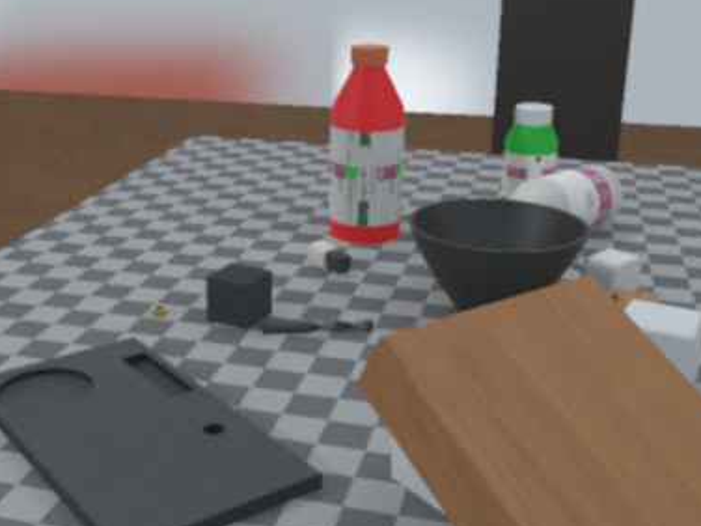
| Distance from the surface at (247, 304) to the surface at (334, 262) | 113 millimeters |
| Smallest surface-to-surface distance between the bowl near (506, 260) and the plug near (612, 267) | 30 millimeters |
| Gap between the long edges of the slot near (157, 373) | 16 millimeters |
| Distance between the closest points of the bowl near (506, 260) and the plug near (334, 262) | 65 millimeters |
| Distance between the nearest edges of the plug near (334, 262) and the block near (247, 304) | 80 millimeters |
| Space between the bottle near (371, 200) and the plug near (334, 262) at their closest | 47 millimeters |
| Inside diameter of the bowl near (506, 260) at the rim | 110 millimeters |
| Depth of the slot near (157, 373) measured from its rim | 6 millimeters |
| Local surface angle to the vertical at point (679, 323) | 89° |
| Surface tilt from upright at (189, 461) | 90° |
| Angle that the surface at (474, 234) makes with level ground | 61° |
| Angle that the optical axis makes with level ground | 20° |
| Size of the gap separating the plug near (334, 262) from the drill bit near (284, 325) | 91 millimeters |
